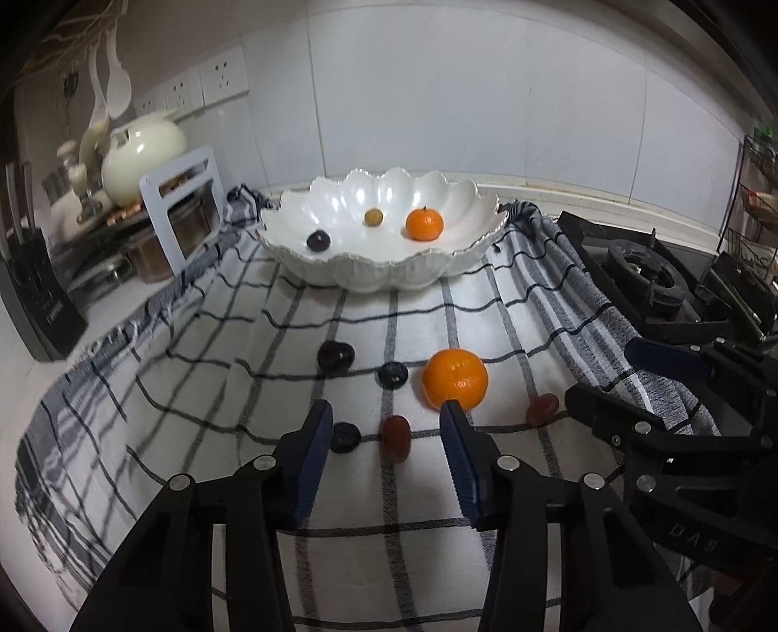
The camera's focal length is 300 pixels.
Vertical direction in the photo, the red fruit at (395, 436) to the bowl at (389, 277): up.
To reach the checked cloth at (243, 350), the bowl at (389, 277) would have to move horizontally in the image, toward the left.
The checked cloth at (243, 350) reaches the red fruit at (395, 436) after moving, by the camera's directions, 5.2 inches to the right, 1.9 inches down and 2.6 inches back.
